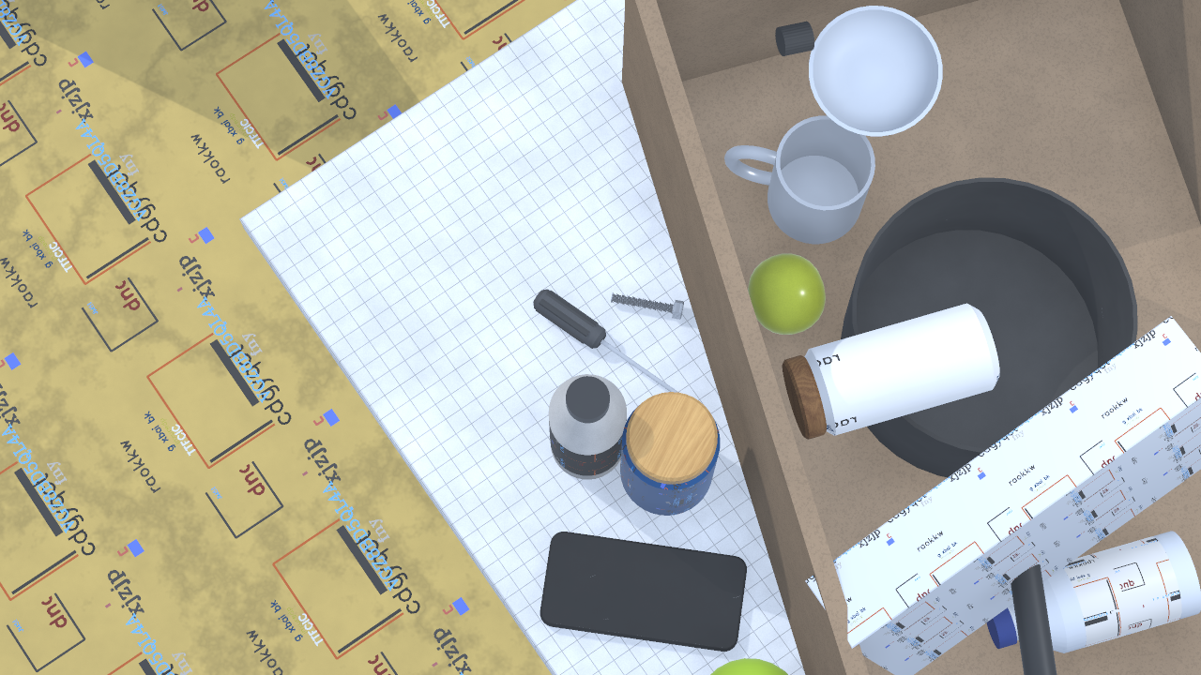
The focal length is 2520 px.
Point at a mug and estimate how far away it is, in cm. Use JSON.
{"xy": [812, 178], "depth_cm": 190.3}
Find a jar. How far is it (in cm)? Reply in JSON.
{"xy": [669, 453], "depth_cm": 172.8}
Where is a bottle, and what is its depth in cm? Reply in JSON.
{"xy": [586, 426], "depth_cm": 172.7}
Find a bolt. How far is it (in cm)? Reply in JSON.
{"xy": [651, 305], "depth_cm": 187.6}
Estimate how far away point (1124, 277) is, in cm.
177.4
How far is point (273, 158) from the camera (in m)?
2.900
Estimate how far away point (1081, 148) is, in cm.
191.5
